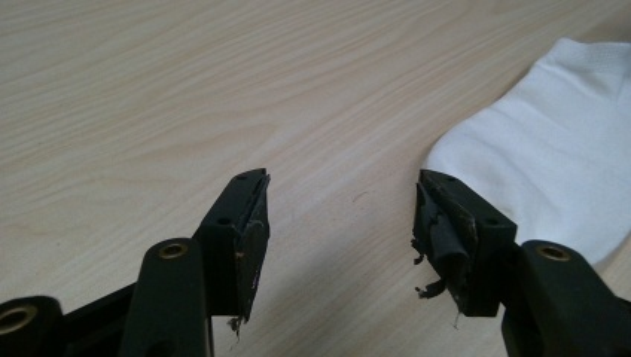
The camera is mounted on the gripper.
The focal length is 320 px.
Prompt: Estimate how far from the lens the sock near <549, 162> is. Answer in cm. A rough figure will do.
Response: 16cm.

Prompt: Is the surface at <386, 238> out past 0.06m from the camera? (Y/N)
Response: Y.

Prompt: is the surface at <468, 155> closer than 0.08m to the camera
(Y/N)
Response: N.

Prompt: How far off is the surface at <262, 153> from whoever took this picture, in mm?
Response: 162mm.

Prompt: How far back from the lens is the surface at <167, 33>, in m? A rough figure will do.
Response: 0.22m.

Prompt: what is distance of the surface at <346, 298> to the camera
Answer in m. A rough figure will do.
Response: 0.12m.

